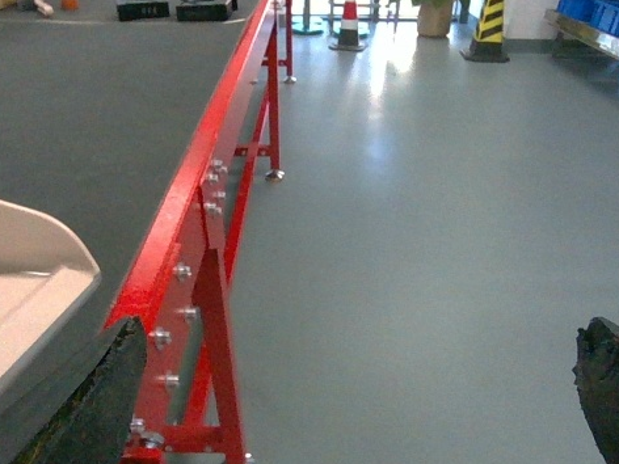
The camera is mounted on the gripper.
[INFO] depth reading for pixel (76, 279): 26.2 cm.
[INFO] camera depth of pixel (125, 406): 9.3 cm.
[INFO] more remote of pixel (59, 285) and pixel (227, 368): Pixel (227, 368).
[INFO] range delta pixel (76, 270) minus pixel (127, 396): 17.4 cm.
[INFO] range to pixel (51, 306): 24.6 cm.
[INFO] Distance (pixel (127, 396), pixel (76, 279)): 18.9 cm.
[INFO] Euclidean pixel (51, 306)–pixel (59, 285): 1.4 cm.
